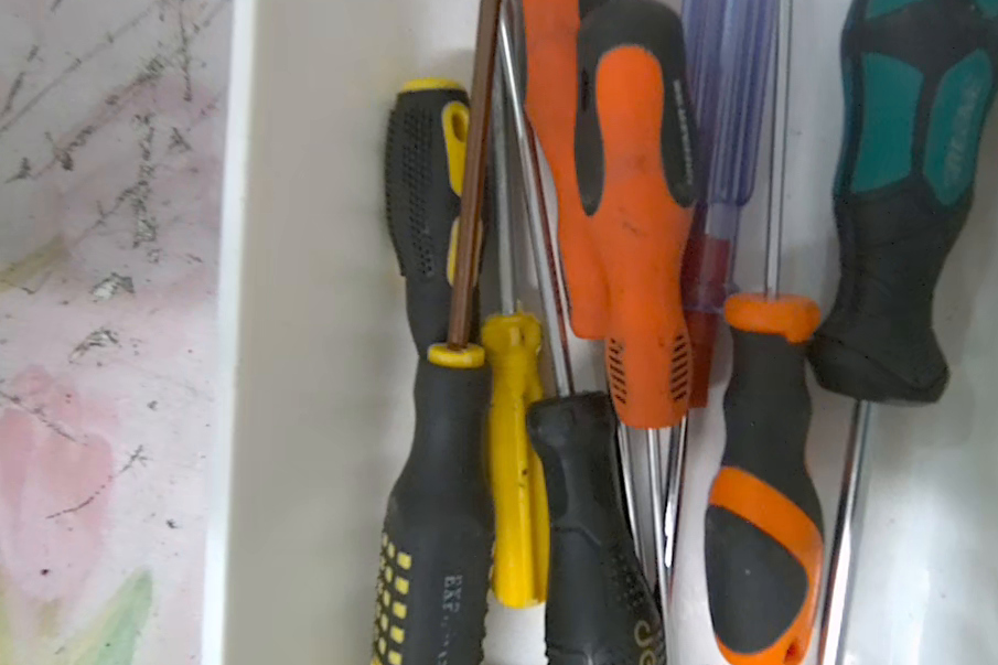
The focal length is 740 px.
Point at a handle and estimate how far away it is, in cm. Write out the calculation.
Pixel: (603, 617)
Opposite edges: (547, 610), (650, 598)
Size in the image = √((650 − 547)² + (610 − 598)²) = 104 px
Real size ≈ 2.4 cm
Depth = focal length × real size ÷ size in the image = 740 × 2.4 ÷ 104 = 17.1 cm
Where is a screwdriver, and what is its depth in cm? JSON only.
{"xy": [934, 10], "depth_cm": 14.5}
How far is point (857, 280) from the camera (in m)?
0.158
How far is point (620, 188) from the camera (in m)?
0.155
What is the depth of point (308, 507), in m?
0.176
